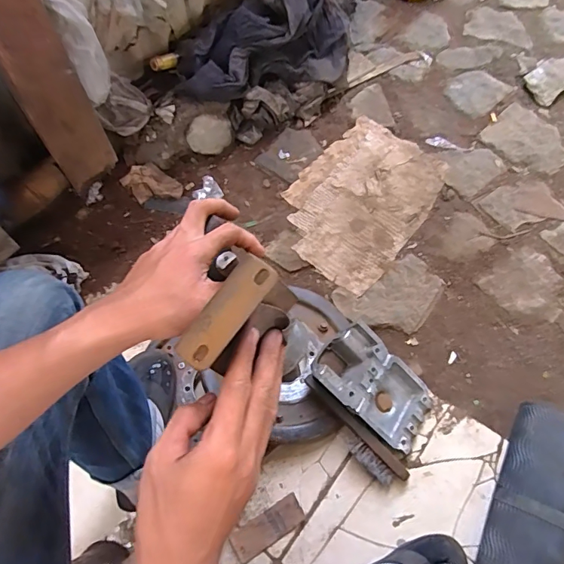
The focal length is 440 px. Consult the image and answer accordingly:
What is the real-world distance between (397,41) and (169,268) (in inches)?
49.59

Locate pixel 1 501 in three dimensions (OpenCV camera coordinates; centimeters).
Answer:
(-22.5, 17.6, 35.8)

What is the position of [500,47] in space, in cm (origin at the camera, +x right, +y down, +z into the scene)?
(61.1, -65.6, 124.5)

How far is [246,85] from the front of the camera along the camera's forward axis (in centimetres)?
104.1

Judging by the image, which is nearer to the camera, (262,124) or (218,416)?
(218,416)

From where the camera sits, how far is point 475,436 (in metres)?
0.814

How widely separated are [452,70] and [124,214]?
96.5cm

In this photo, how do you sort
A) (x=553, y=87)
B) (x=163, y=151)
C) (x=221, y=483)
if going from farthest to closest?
(x=553, y=87), (x=163, y=151), (x=221, y=483)

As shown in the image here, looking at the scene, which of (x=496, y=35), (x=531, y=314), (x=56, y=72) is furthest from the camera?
(x=496, y=35)

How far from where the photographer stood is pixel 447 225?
1009 mm

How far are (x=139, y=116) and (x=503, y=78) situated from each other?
3.227 ft

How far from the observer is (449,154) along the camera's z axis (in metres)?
1.101

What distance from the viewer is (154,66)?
1018 millimetres

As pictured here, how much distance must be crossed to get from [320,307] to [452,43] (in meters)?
0.931

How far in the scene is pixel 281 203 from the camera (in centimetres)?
104.1

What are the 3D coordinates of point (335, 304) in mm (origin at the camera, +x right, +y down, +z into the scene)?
(111, 46, 927)

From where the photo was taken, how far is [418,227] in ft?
3.304

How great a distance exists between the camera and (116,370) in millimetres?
568

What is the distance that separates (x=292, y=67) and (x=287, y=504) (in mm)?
945

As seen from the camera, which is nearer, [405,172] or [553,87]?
[405,172]

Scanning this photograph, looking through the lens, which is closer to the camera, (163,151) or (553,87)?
(163,151)

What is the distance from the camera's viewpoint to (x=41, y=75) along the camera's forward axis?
2.476ft

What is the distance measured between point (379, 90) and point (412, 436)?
89.6cm
